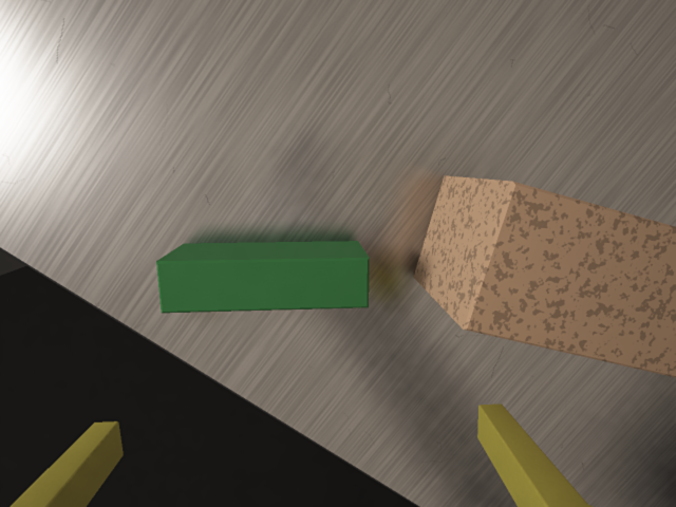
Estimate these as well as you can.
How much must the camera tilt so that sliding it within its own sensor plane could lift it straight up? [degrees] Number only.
77

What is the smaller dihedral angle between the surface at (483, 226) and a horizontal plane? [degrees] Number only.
90

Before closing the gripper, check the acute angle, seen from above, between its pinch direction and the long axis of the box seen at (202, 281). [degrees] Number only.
2

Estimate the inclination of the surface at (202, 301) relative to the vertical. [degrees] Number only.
90

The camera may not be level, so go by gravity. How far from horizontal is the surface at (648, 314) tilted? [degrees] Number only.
0

